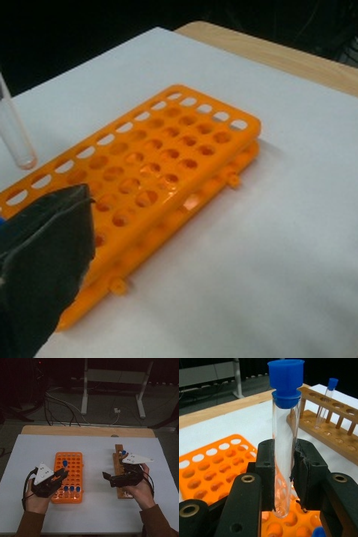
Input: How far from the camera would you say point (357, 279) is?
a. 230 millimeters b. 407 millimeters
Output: a.
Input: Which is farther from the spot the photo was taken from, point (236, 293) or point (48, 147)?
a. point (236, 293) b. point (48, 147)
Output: b.
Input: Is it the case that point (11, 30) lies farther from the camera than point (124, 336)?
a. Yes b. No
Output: a.
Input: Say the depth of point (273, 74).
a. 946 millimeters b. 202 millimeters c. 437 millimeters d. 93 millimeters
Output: c.
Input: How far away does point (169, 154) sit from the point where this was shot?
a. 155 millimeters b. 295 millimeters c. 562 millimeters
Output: b.
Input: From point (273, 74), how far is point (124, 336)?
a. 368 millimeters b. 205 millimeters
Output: a.
